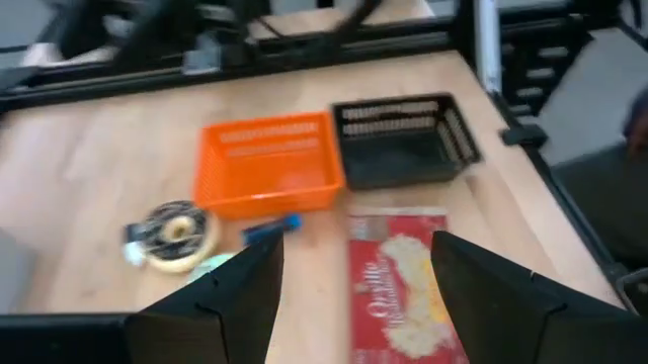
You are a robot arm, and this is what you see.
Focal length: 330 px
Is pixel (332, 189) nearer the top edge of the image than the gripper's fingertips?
Yes.
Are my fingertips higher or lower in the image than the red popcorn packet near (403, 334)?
In the image, the fingertips appear higher than the red popcorn packet near (403, 334).
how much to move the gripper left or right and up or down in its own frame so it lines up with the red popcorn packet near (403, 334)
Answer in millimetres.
You'd move 58 mm right and 171 mm down.
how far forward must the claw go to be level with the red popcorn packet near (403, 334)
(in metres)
Looks like 0.134 m.
